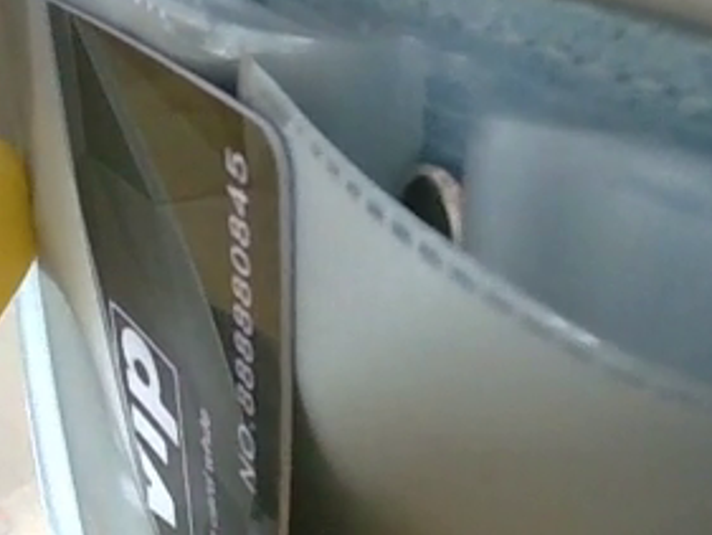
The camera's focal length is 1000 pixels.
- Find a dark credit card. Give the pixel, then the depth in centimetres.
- (165, 323), 8.7 centimetres
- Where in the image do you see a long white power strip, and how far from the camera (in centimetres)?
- I'd need a view that shows the long white power strip, and this one doesn't.
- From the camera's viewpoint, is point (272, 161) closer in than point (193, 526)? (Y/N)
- Y.
